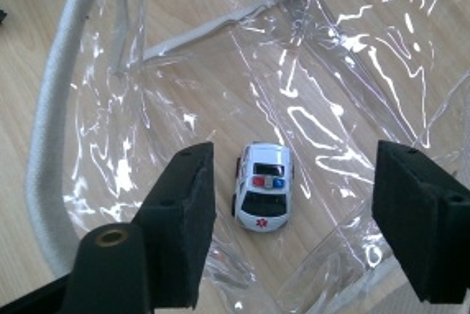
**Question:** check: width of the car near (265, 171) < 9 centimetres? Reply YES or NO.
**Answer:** YES

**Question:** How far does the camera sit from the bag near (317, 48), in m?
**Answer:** In camera coordinates, the bag near (317, 48) has a depth of 0.32 metres.

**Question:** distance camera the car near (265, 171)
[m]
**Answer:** The distance between the lens and the car near (265, 171) is 0.23 metres.

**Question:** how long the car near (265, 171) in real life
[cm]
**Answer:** The longest visible dimension of the car near (265, 171) is 6 centimetres.

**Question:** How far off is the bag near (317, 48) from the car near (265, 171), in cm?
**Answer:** The actual distance between the car near (265, 171) and the bag near (317, 48) is close to 14 centimetres.

